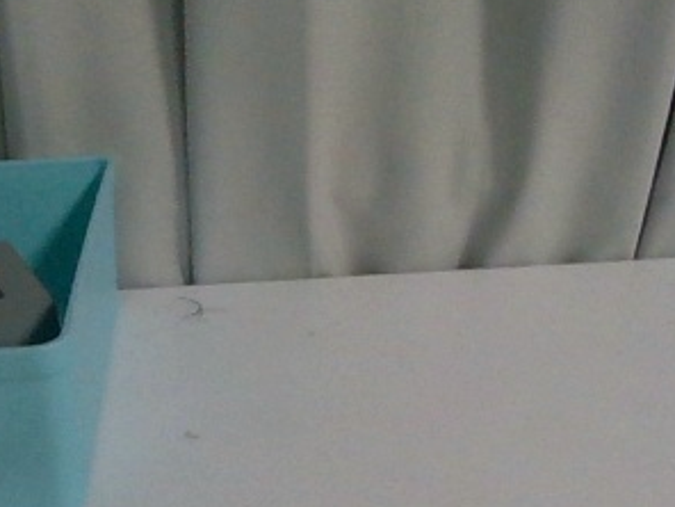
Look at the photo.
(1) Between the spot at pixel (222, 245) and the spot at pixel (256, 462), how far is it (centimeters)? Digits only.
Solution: 20.5
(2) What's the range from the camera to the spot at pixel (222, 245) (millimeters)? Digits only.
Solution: 629
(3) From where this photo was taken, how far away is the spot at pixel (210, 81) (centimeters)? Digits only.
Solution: 56.6
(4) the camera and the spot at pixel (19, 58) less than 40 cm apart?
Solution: nope
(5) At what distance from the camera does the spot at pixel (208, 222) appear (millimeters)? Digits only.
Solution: 618
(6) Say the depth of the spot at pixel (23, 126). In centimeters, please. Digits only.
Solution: 56.1
